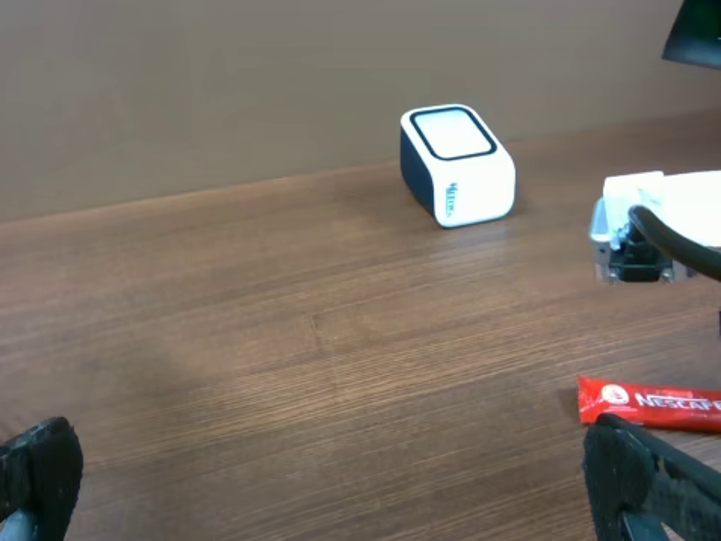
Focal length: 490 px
How much does the wrist need to advance for the fingertips to be even with the red packet in cm? Answer: 15.2 centimetres
Lateral offset, tool tip to the red packet in cm? Answer: 19.7 centimetres right
